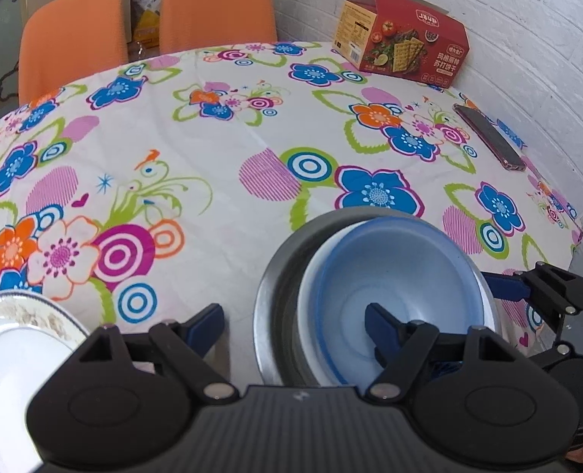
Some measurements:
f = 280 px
[INFO] range point (458,164) to point (364,306) (centimeters): 26
[INFO] depth reading for point (407,150) (centimeters): 29
[INFO] depth of point (118,241) (centimeters): 17
[INFO] proximity winner point (458,164) vs point (248,155): point (248,155)
[INFO] distance camera to point (79,120) (centimeters): 24
